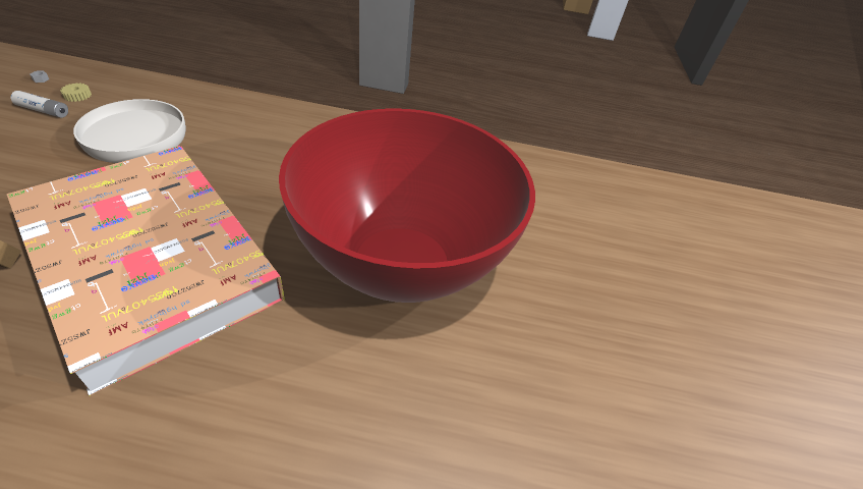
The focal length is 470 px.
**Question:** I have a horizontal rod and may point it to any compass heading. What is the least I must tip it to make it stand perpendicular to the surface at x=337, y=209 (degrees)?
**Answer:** 34

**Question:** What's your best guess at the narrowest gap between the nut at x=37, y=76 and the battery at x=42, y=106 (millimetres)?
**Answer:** 39

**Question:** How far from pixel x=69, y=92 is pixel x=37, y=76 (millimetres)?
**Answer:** 53

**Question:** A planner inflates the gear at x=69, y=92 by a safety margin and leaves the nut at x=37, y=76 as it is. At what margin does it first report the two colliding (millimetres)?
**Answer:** 36

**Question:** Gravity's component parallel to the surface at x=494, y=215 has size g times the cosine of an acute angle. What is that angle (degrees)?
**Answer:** 28

